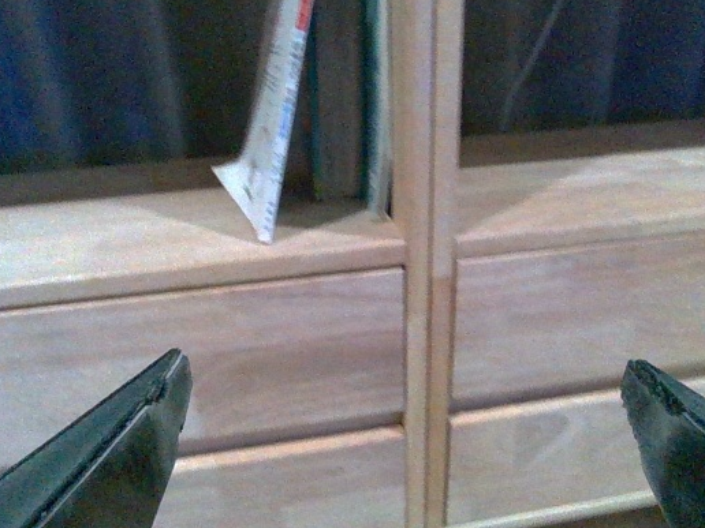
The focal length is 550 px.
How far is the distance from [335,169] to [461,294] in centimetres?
14.7

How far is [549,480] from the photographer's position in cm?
51.3

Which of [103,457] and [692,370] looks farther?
[692,370]

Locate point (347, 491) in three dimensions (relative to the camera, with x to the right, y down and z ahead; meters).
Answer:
(-0.004, 0.197, 0.471)

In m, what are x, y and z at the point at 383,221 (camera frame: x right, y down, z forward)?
(0.023, -0.032, 0.413)

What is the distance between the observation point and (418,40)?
1.065 feet

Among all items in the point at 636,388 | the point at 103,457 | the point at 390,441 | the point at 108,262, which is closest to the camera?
the point at 103,457

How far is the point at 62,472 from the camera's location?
0.07 meters

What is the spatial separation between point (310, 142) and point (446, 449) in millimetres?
290

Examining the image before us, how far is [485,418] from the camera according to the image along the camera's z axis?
1.530 feet

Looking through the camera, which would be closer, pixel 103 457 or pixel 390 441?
pixel 103 457

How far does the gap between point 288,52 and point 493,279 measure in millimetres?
215

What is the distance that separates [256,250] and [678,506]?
0.32 meters

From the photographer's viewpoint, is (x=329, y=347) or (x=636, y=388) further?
(x=329, y=347)

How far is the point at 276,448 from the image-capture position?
441 mm

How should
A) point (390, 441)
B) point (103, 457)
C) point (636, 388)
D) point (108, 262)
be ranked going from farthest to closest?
point (390, 441) → point (108, 262) → point (636, 388) → point (103, 457)

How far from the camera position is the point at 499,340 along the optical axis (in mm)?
429

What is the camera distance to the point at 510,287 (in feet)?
1.34

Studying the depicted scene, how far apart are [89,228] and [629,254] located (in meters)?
0.42

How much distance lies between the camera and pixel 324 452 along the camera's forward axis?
0.45m

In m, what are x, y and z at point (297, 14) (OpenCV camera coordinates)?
(-0.036, -0.163, 0.352)

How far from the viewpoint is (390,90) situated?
0.37m

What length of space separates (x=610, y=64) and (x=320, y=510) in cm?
65.7
